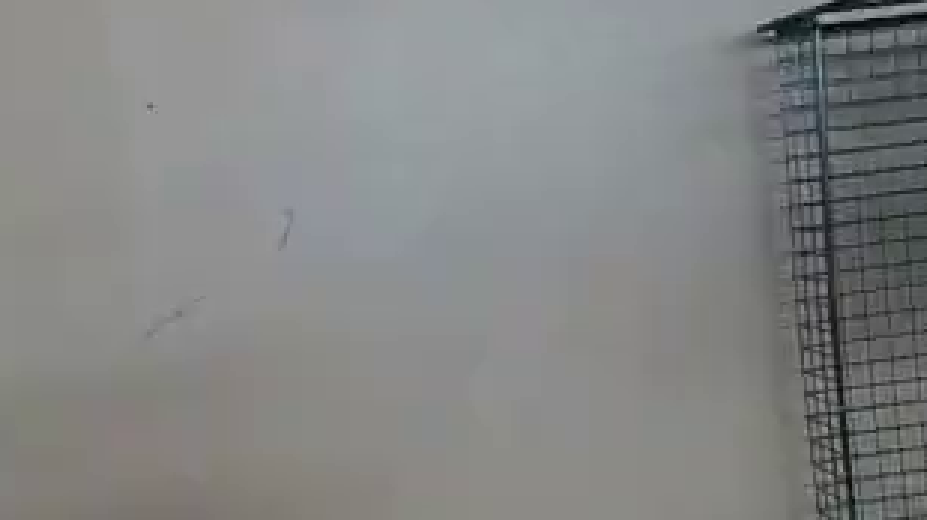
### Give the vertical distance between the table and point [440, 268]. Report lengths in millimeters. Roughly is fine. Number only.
0

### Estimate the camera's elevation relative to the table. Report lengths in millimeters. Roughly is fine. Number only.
618

